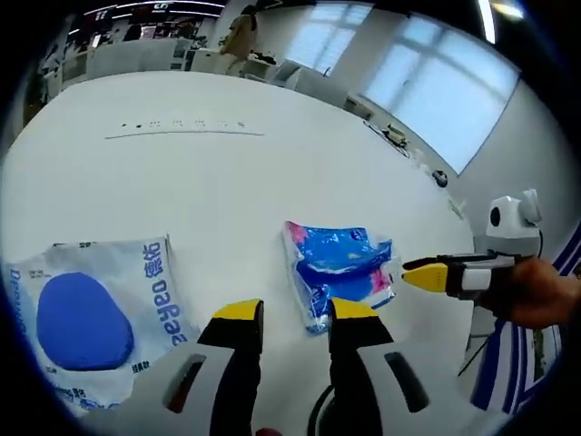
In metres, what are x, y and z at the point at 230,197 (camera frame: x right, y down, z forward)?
(-0.071, -0.021, 0.199)

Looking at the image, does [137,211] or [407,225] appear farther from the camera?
[407,225]

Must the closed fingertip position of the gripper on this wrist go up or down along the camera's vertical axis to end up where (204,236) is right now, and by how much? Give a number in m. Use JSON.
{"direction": "up", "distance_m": 0.033}

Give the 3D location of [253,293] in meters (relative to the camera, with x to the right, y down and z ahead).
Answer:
(-0.034, 0.061, 0.142)

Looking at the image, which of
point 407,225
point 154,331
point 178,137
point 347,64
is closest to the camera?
point 154,331

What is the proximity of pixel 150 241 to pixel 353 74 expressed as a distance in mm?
3059

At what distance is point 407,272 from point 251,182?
20.7 centimetres

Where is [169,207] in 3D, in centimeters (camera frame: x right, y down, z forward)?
(-12.2, -0.9, 15.6)

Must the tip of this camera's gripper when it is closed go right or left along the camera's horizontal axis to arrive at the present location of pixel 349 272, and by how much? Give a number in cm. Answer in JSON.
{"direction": "right", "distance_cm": 5.2}

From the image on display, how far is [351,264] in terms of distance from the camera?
0.171m

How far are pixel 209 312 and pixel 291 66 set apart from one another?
101.54 inches

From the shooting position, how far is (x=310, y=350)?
126 millimetres

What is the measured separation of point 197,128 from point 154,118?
0.094 m

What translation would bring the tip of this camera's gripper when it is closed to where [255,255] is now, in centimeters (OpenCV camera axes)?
(-3.4, -1.6, 4.3)

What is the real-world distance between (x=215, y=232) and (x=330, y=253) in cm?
11.6

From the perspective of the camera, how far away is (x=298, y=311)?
0.147 meters

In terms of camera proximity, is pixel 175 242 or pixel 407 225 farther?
pixel 407 225

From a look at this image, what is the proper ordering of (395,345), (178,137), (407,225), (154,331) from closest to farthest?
(395,345) → (154,331) → (178,137) → (407,225)

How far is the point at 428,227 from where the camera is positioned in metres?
0.411

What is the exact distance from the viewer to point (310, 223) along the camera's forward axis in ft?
0.743

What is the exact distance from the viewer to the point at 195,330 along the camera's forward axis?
8.7 cm

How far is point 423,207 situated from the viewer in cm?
49.5

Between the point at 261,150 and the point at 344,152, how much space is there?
0.256m

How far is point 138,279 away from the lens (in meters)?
0.094

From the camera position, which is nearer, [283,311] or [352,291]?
[283,311]

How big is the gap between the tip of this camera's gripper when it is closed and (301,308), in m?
0.031

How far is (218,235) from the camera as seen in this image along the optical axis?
16.3cm
